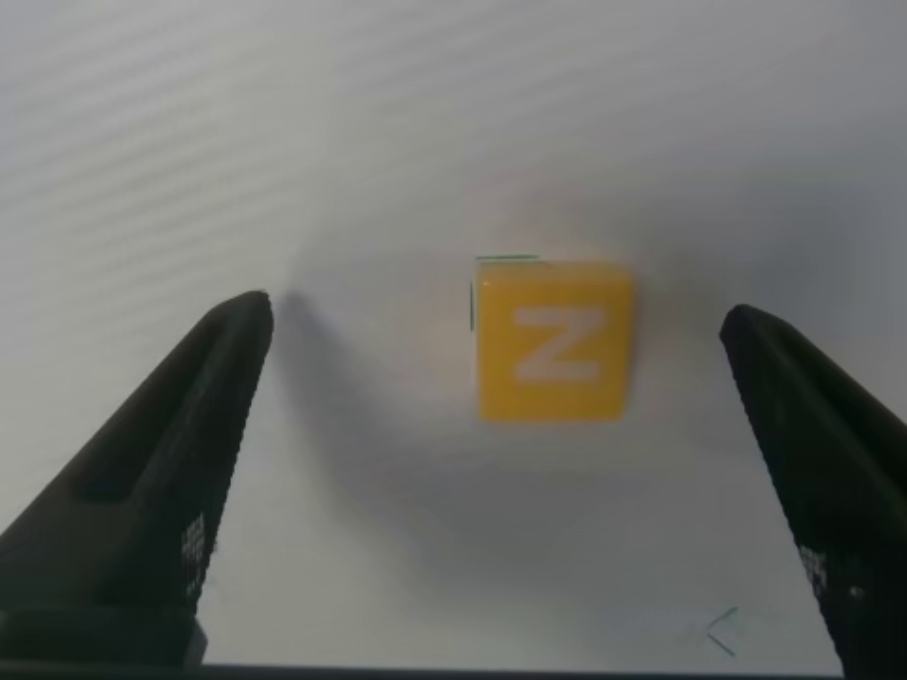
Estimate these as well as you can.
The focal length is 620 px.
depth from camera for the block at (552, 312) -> 0.115 m
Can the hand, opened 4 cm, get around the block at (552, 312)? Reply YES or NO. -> YES
